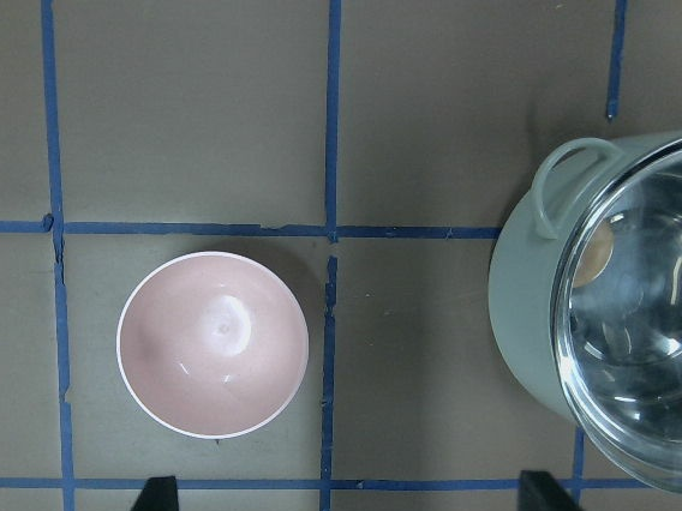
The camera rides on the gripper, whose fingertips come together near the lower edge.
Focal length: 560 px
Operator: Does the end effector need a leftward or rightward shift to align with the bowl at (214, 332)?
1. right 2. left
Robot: 2
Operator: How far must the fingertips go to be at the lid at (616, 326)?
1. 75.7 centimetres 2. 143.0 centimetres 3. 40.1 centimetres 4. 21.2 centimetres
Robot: 3
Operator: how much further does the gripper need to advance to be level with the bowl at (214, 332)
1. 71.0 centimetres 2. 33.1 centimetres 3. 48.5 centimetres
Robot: 2
